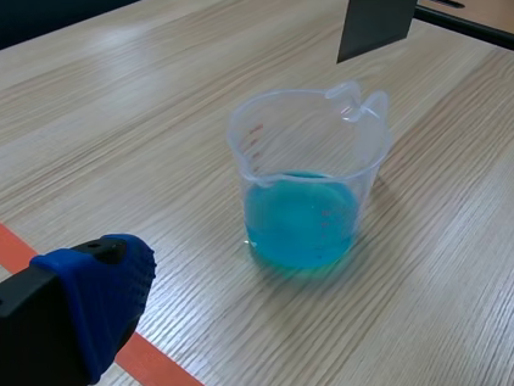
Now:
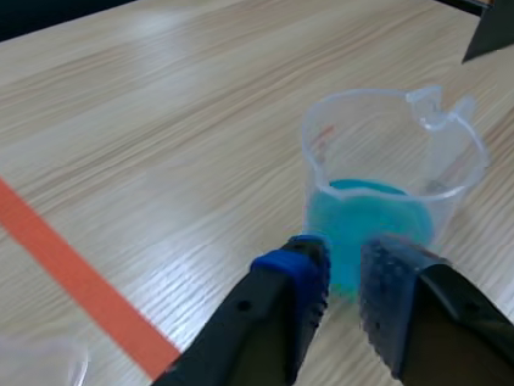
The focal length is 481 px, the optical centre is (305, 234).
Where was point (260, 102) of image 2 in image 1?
[206, 108]
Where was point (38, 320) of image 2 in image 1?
hidden
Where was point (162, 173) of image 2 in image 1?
[117, 177]
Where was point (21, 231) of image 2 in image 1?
out of view
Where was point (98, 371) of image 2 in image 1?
hidden
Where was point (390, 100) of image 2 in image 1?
[312, 97]
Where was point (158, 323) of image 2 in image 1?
hidden
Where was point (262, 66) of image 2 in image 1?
[208, 74]
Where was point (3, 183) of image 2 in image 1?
out of view
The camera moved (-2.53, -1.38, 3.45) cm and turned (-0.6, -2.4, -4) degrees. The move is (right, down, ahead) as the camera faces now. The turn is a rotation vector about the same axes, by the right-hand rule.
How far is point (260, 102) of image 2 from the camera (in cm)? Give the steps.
In image 1: (206, 108)
Lens distortion: small
Without the rotation = (206, 108) rotated by (0.6, 2.4, 4) degrees = (236, 98)
Parallax in x = 236 - 260 = -24 px
Pixels from centre = 236 - 305 = -69 px
Depth = (focal length * move right - pixels from centre * move ahead) / parallax = (481 * (-2.53) - (-69) * 3.45) / (-24) = (-1216.93 - (-238.05)) / (-24) = -978.88 / (-24) = 40.8 cm
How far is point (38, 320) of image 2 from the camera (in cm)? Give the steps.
In image 1: hidden, so can't triangulate
Depth by eye: about 25.9 cm
